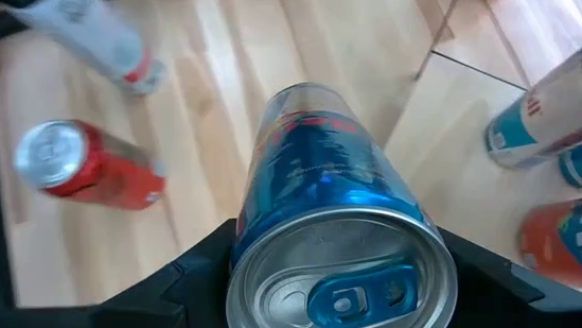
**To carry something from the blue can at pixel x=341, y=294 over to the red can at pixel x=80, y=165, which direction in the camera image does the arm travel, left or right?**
left

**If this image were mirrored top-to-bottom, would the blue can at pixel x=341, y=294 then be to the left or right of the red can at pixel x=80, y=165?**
right

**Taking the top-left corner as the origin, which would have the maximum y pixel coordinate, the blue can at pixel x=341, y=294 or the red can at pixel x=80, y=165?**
the blue can

